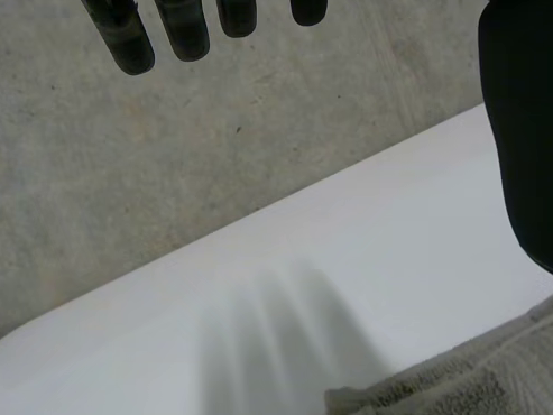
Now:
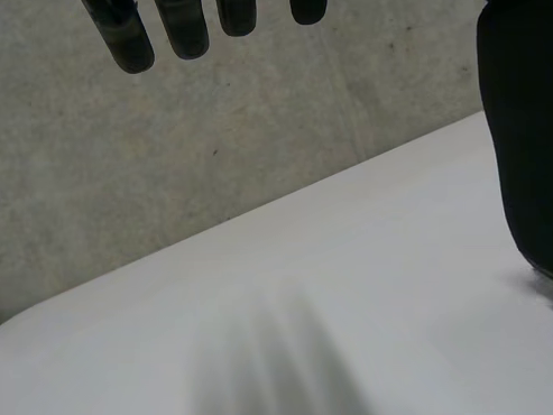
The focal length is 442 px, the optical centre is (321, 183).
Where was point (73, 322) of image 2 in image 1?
[75, 342]
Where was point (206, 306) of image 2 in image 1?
[245, 319]
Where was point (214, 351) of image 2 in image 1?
[265, 387]
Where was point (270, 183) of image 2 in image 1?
[305, 165]
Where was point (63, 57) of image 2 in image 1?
[52, 18]
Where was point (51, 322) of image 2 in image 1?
[49, 342]
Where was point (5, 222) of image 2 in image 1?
out of view
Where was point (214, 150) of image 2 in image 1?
[238, 128]
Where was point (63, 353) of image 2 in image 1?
[60, 386]
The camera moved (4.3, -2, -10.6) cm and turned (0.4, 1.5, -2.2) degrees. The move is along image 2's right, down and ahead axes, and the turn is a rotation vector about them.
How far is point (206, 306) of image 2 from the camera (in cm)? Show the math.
In image 1: (245, 319)
Lens distortion: small
Corrected for the turn = (245, 319) rotated by (-0.4, -1.5, 2.2) degrees = (228, 320)
Parallax in x = 228 - 206 = 22 px
Pixels from centre = 228 - 321 = -93 px
Depth = (focal length * move right - pixels from centre * move ahead) / parallax = (442 * 4.3 - (-93) * (-10.6)) / 22 = (1900.6 - 985.8) / 22 = 914.8 / 22 = 41.6 cm
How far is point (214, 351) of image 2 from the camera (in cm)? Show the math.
In image 1: (265, 387)
Lens distortion: small
Corrected for the turn = (265, 387) rotated by (-0.4, -1.5, 2.2) degrees = (245, 389)
Parallax in y = 389 - 351 = 38 px
Pixels from centre = 389 - 183 = 206 px
Depth = (focal length * move down - pixels from centre * move ahead) / parallax = (442 * (-2) - 206 * (-10.6)) / 38 = (-884 - (-2183.6)) / 38 = 1299.6 / 38 = 34.2 cm
